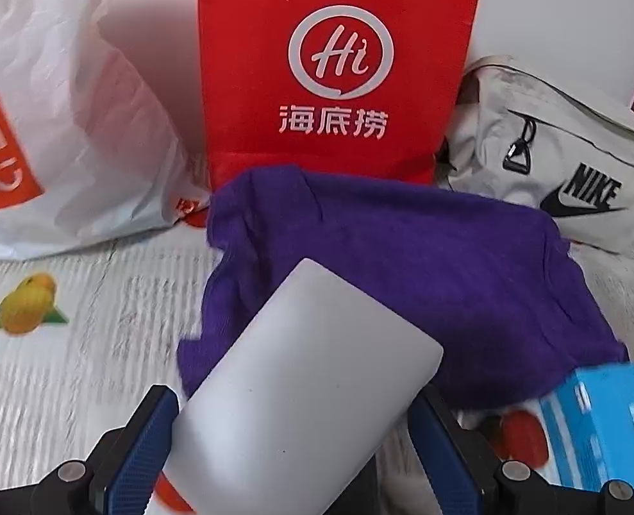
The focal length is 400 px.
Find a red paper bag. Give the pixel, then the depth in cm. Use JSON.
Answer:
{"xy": [338, 56], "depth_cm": 29.1}

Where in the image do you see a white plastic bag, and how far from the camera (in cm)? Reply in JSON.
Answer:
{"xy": [11, 101], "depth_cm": 17.5}

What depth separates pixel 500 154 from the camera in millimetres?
385

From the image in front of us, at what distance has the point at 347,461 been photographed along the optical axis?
0.320 feet

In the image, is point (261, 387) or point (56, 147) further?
point (56, 147)

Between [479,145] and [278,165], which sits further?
[479,145]

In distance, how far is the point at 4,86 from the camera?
0.167 meters

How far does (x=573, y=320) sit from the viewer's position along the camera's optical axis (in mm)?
319

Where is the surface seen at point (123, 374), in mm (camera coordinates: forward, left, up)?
(242, 135, -80)

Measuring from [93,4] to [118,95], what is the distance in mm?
77

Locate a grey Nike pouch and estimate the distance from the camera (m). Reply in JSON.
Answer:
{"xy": [556, 172], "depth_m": 0.371}

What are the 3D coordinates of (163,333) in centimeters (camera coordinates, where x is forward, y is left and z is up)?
(27.0, 11.2, -5.5)

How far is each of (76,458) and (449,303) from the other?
30.9 cm

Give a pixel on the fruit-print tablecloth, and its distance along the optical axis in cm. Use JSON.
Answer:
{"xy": [43, 377], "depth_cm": 22.6}

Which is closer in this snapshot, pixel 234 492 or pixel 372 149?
pixel 234 492

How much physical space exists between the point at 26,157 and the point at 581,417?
42.0cm

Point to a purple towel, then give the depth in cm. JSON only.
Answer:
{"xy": [402, 287], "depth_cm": 32.6}

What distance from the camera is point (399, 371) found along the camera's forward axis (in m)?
0.107

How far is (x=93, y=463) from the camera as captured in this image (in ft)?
0.225

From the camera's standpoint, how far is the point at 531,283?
354 millimetres

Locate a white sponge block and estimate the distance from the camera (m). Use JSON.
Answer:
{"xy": [306, 409], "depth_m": 0.101}

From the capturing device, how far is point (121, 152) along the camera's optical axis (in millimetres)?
261

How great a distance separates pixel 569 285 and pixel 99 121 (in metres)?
0.428
